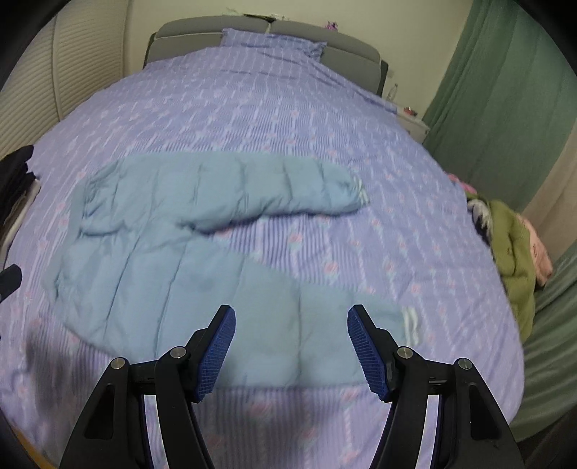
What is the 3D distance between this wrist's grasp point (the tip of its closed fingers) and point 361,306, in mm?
42

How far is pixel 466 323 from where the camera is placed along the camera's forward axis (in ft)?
1.024

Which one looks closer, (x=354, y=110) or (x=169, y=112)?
(x=169, y=112)

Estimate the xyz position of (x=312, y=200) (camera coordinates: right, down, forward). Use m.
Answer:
(0.033, -0.077, 0.347)

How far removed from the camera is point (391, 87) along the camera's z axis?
4.973 ft

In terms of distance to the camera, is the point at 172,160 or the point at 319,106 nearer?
the point at 172,160

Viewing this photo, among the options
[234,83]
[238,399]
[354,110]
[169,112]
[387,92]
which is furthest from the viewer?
[387,92]

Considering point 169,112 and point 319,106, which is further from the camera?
point 319,106

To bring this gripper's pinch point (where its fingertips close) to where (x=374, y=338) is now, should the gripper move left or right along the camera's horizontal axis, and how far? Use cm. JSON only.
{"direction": "right", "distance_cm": 3.3}

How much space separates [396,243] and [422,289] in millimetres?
97

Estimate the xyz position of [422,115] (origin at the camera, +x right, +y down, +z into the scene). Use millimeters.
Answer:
(1360, -1376, 1708)

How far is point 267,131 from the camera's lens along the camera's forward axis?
48.2 cm

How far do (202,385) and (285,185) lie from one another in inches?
12.30

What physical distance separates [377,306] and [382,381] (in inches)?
8.77

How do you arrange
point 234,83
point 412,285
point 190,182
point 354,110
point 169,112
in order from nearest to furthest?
point 190,182 → point 412,285 → point 169,112 → point 234,83 → point 354,110

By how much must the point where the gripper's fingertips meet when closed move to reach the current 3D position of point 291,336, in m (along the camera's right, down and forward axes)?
(-0.001, 0.059, 0.099)

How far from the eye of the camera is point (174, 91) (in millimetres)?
571

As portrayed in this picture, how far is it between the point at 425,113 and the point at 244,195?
7.696ft

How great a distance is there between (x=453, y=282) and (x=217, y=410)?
45.7 centimetres

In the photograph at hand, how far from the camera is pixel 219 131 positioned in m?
0.438

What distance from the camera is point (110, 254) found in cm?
20.4

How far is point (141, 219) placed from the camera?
0.242m

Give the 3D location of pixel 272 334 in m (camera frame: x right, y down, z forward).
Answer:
(-0.020, 0.092, 0.223)

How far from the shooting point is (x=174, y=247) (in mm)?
226

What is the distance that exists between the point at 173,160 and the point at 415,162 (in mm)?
694

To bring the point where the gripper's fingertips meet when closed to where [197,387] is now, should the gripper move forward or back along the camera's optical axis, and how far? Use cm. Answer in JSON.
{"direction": "back", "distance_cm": 7.0}

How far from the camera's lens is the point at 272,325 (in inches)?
8.98
